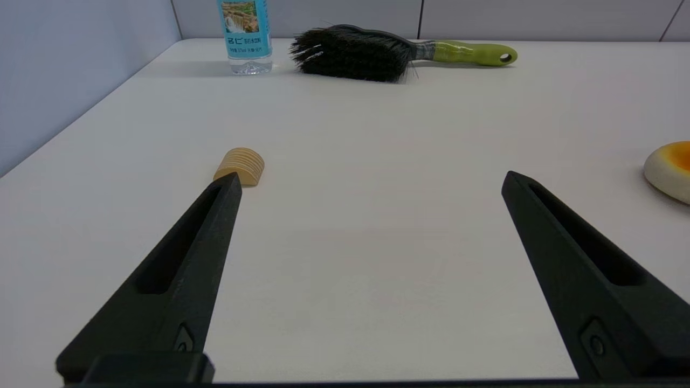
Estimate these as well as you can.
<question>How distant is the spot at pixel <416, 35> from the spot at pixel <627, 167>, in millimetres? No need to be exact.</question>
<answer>About 400 mm apart.</answer>
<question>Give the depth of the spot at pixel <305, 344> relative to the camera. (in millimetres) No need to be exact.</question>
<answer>183 mm from the camera.</answer>
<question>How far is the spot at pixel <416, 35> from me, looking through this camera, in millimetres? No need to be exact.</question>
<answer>Roughly 587 mm from the viewpoint.</answer>
